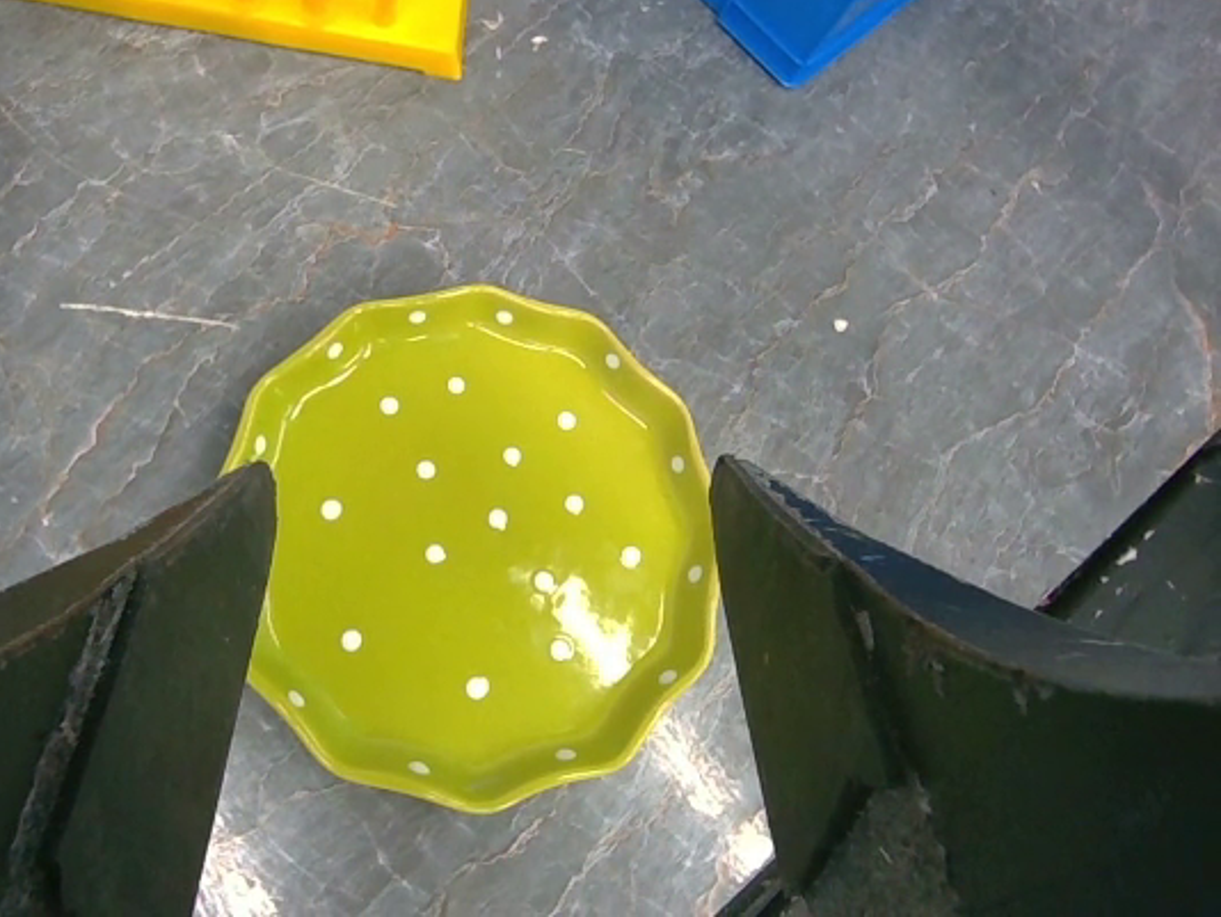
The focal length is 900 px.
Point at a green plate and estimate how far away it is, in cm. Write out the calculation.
Location: (492, 597)
Opposite edges: (448, 291), (503, 805)
Span in pixels = √((503 - 448)² + (805 - 291)²) = 517 px
Real span ≈ 19.2 cm
Distance from the camera = focal length × real span / span in pixels = 900 × 19.2 / 517 = 33.4 cm
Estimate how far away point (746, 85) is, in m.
0.46
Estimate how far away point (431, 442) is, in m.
0.36
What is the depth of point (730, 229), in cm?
43.0
